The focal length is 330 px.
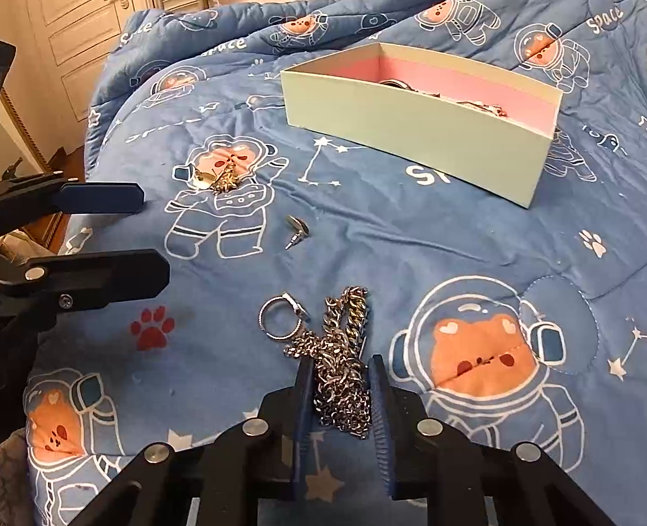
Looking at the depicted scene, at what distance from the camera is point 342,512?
0.08 meters

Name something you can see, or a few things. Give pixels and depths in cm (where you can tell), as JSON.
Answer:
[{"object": "heaped silver link chain", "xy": [341, 362]}, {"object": "blue astronaut-print quilt", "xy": [474, 234], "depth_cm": 15.9}, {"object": "small stud earring", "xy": [299, 229], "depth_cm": 16.6}]

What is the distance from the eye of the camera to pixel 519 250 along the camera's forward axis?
0.15 metres

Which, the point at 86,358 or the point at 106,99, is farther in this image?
the point at 106,99

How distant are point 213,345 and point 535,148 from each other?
7.31 inches

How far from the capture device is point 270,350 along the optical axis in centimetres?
12.4

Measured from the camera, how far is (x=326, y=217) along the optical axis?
0.17m

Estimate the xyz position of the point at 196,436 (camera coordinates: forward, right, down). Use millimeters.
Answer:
(99, -47, 61)

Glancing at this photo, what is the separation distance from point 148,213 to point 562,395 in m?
0.24

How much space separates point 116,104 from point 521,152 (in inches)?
20.47

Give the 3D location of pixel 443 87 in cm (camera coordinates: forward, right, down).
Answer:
(28.6, 12.0, -18.2)

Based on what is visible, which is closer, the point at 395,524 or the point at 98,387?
the point at 395,524

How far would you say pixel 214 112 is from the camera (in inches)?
11.14

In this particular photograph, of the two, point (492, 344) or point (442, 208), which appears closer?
point (492, 344)

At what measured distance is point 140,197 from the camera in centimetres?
17.8

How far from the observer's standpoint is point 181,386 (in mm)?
111

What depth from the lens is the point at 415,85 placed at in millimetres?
304

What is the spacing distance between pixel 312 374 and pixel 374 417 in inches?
1.04
